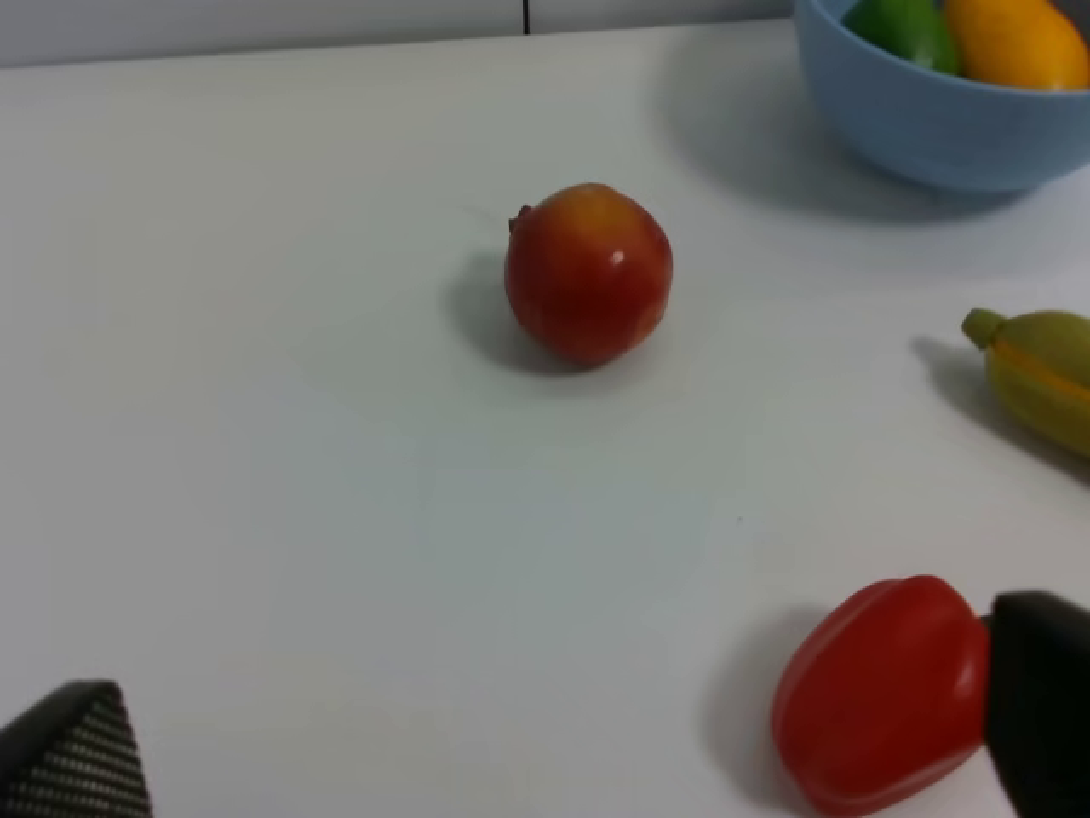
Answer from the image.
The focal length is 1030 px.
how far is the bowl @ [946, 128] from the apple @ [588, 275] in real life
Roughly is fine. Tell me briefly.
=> Around 17 cm, point to point.
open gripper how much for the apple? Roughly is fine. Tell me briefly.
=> Roughly 7 cm.
